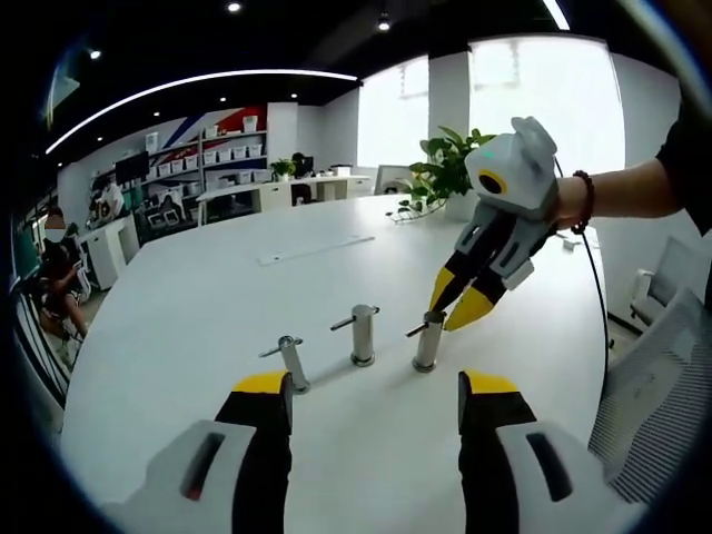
| the point at <518, 266> depth estimate | 17.2 centimeters |
| the point at <426, 112> depth estimate | 270.9 centimeters |
| the point at <315, 437> depth estimate | 15.5 centimeters |
| the point at <344, 464> depth estimate | 13.5 centimeters |
| the point at <343, 112> depth estimate | 418.8 centimeters |
| the point at <448, 348> depth estimate | 25.5 centimeters |
| depth at the point at <362, 438> | 15.7 centimeters |
| the point at <362, 438> to the point at <315, 437> straight line | 3.9 centimeters |
